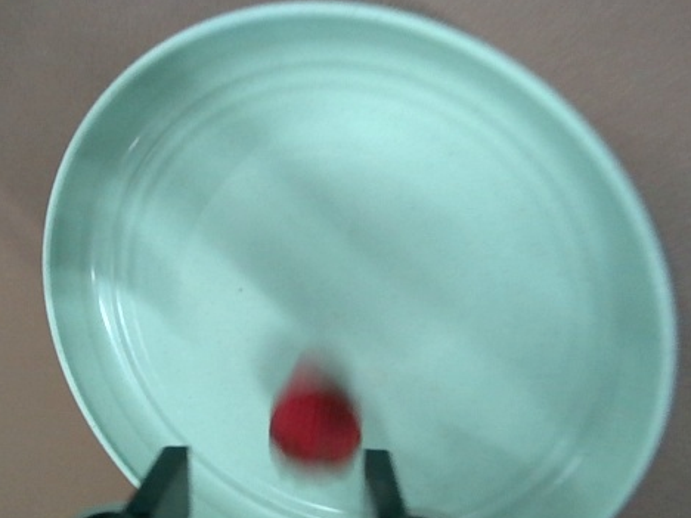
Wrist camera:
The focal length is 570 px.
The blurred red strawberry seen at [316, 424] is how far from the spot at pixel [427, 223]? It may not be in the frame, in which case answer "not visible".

77 mm.

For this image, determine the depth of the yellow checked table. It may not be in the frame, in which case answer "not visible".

not visible

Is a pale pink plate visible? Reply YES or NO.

NO.

